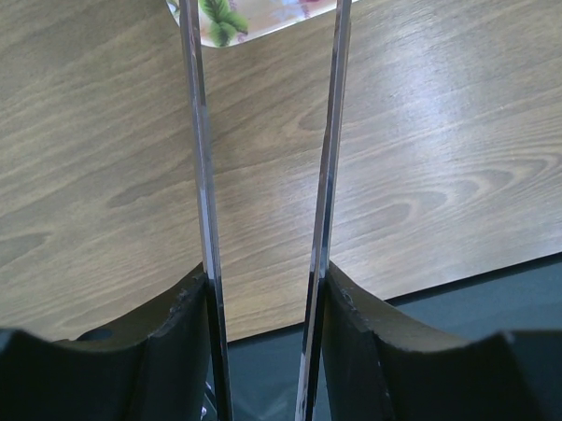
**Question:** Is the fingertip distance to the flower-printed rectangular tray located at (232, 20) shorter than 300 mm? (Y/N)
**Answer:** Y.

